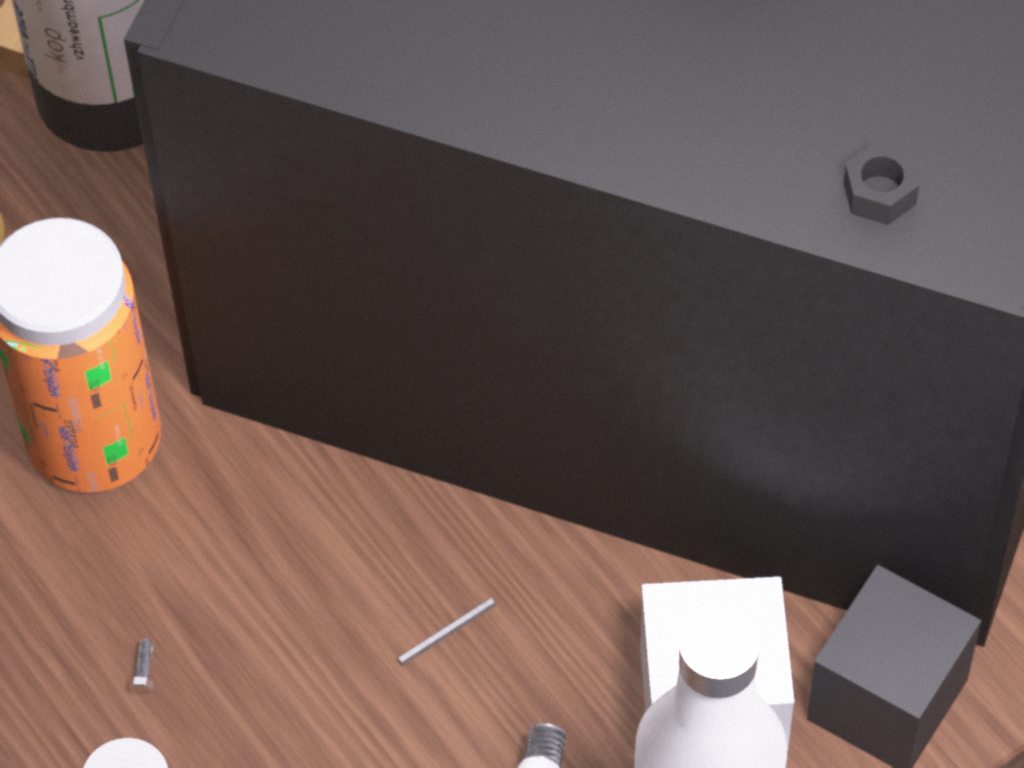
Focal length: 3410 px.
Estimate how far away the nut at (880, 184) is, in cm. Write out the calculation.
Real size ≈ 2.9 cm
Endpoints: (844, 173), (917, 195)
Size in the image = √((917 - 844)² + (195 - 173)²) = 76 px
Distance = focal length × real size / size in the image = 3410 × 2.9 / 76 = 130.1 cm
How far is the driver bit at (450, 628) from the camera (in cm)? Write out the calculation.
Real size ≈ 5.2 cm
Endpoints: (399, 662), (494, 601)
Size in the image = √((494 - 399)² + (662 - 601)²) = 113 px
Distance = focal length × real size / size in the image = 3410 × 5.2 / 113 = 156.9 cm
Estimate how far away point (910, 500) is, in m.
1.44
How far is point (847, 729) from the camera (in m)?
1.49
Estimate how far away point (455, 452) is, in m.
1.55
